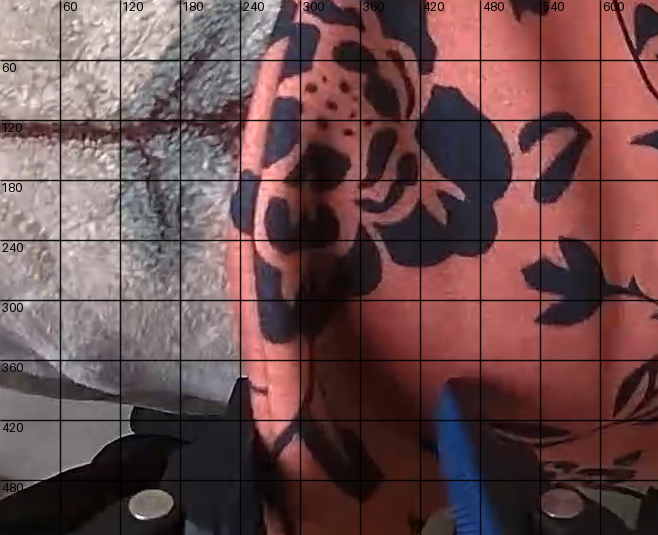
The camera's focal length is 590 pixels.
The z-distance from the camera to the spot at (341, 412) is 10.8 cm.
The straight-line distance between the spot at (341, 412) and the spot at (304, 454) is 1.1 cm.
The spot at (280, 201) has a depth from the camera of 9.1 cm.
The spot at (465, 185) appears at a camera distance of 10.4 cm.
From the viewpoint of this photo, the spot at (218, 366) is 12.4 cm away.
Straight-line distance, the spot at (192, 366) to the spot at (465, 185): 6.9 cm.
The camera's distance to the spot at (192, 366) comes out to 12.4 cm.
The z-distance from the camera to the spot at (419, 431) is 12.1 cm.
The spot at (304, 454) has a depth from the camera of 10.1 cm.
